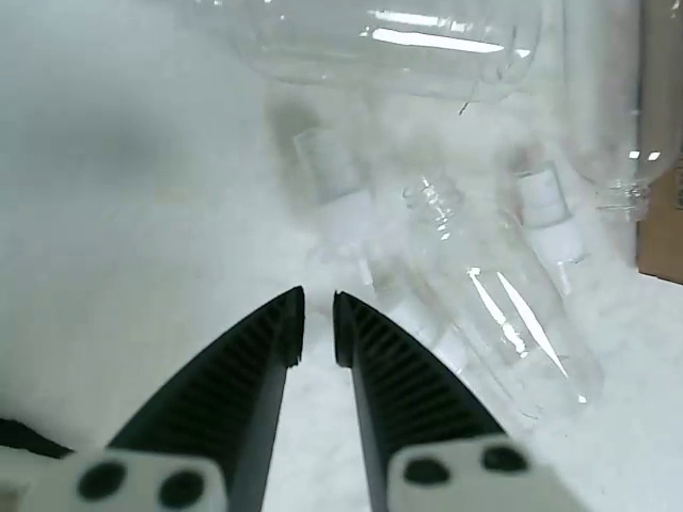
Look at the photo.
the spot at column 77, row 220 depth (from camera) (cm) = 18.0
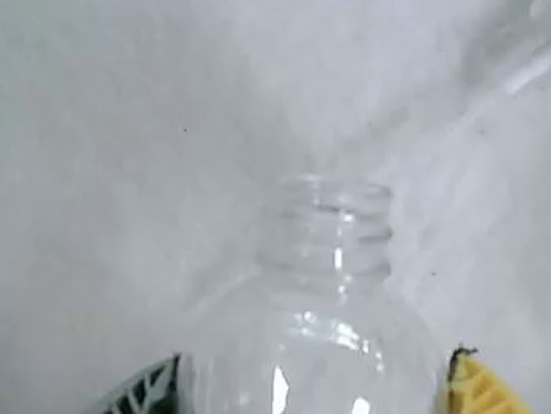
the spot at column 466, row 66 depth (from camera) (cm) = 18.8
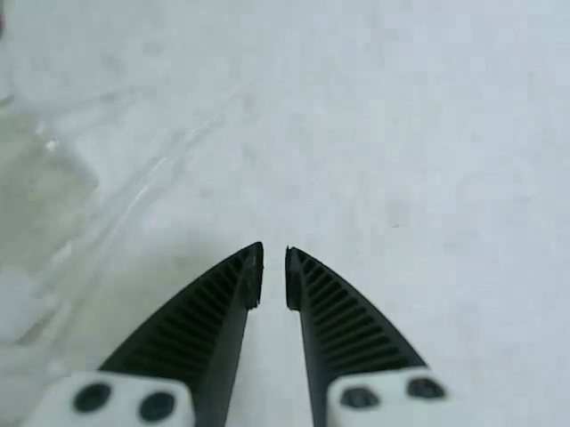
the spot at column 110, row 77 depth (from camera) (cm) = 20.5
